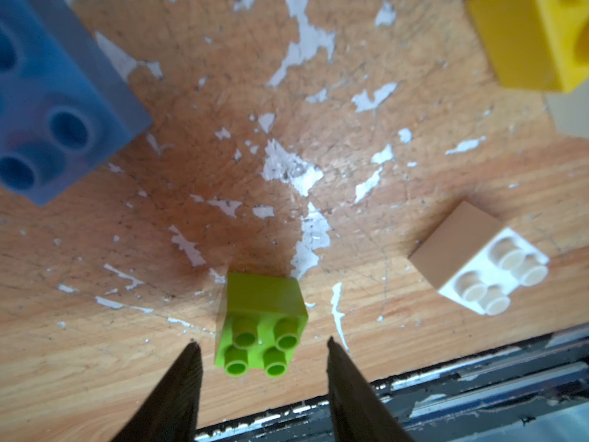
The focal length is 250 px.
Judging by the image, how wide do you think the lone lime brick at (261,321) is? roughly 30 mm
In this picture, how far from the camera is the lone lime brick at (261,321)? roughly 92 mm
